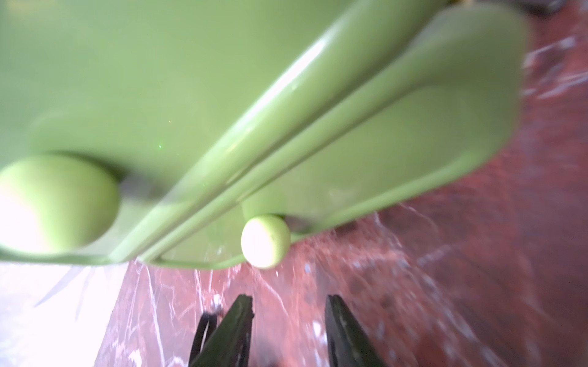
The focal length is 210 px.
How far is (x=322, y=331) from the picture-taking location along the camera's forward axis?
111 mm

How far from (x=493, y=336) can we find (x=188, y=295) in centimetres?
24.3

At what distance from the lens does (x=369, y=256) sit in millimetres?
107

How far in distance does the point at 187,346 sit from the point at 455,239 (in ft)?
0.761

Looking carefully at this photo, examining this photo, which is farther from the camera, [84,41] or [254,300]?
[254,300]

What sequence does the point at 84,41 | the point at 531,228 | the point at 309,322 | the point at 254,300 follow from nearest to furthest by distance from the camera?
the point at 84,41
the point at 531,228
the point at 309,322
the point at 254,300

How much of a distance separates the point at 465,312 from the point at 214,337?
0.091m

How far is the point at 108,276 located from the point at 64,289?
0.069 m

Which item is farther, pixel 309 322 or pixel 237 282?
pixel 237 282

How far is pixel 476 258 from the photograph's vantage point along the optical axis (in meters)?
0.079

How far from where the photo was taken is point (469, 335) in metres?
0.075

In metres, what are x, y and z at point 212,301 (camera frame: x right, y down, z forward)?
(-0.068, 0.099, 0.189)

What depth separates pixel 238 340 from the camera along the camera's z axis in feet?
0.231

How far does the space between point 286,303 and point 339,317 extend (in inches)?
2.54

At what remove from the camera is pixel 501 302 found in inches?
2.82

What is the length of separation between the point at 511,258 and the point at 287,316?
11.1 cm

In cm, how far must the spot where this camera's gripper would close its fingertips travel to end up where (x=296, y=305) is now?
3.7

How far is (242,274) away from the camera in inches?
6.77

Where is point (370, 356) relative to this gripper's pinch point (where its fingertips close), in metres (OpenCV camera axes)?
(0.024, -0.004, -0.035)

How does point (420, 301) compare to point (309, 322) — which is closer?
point (420, 301)

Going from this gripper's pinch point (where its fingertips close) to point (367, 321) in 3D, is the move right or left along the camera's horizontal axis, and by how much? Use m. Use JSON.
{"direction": "right", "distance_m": 0.037}

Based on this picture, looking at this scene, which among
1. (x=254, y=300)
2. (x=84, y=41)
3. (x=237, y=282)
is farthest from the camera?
(x=237, y=282)

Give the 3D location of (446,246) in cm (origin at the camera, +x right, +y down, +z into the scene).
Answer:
(6.7, 2.4, 8.7)

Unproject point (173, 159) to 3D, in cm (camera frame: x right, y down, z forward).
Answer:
(-3.0, -0.6, 5.5)

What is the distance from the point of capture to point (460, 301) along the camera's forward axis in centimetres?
7.9

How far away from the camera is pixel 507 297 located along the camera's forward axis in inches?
2.80

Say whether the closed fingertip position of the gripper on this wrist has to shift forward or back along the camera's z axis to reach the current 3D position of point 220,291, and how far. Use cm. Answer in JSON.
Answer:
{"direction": "forward", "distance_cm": 9.0}
